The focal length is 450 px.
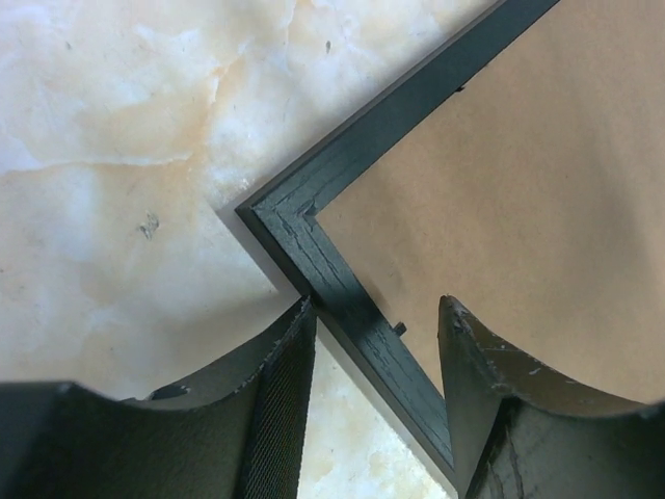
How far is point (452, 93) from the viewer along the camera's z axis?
18.3 cm

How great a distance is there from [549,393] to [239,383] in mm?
53

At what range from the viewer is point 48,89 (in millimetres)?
122

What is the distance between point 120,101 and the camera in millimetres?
130

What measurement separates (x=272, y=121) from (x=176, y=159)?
1.33 inches

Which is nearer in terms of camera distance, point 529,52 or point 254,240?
point 254,240

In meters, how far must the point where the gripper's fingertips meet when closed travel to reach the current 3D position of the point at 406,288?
0.032

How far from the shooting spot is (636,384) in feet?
0.886

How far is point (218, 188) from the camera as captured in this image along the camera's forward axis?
14.3cm

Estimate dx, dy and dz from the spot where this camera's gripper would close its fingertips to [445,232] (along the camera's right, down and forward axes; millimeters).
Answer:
(32, -27, 38)

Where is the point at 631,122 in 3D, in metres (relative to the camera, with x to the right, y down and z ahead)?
(0.186, -0.080, 0.261)

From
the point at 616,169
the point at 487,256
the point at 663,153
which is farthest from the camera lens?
the point at 663,153

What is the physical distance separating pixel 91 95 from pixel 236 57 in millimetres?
43

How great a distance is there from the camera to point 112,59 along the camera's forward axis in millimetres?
128

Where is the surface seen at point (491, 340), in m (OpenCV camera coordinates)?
(0.037, 0.021, 0.100)

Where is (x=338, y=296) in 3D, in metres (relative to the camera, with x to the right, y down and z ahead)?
(0.002, 0.016, 0.157)

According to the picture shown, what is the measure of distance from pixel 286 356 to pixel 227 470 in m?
0.039

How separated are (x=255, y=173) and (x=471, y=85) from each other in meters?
0.106

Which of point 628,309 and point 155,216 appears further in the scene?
point 628,309

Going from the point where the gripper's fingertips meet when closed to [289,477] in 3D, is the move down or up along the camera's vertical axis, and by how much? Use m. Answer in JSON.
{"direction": "down", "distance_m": 0.032}

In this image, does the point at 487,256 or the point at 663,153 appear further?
the point at 663,153

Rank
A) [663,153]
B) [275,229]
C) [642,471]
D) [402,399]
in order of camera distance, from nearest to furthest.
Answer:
[642,471] → [275,229] → [402,399] → [663,153]

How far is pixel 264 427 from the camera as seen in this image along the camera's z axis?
8.2 centimetres

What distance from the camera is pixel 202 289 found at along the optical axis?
0.466ft

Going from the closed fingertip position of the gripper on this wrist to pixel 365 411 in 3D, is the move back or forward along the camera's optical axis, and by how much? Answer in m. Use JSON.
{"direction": "forward", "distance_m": 0.024}

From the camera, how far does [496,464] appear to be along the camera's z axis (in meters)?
0.070

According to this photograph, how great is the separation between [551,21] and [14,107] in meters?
0.230
